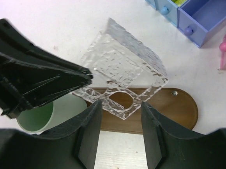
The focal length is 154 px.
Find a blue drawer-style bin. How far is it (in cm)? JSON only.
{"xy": [202, 12], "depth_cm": 35.0}
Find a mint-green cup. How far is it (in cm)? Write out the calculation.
Position in the image: (35, 119)
Edges: (19, 126), (85, 102)
Span in pixels = √((85 - 19)² + (126 - 102)²) = 70 px
Real span ≈ 13.8 cm
Depth = focal length × real span / span in pixels = 154 × 13.8 / 70 = 30.4 cm
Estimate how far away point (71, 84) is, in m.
0.190
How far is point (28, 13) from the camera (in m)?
0.539
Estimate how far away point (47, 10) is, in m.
0.512
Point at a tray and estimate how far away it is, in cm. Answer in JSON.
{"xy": [177, 109], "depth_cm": 31.1}
